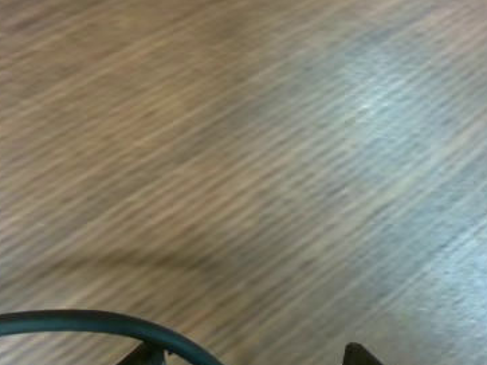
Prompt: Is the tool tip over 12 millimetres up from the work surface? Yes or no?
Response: yes

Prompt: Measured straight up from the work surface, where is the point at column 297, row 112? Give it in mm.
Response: 0 millimetres

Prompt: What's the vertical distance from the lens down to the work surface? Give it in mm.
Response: 123 millimetres

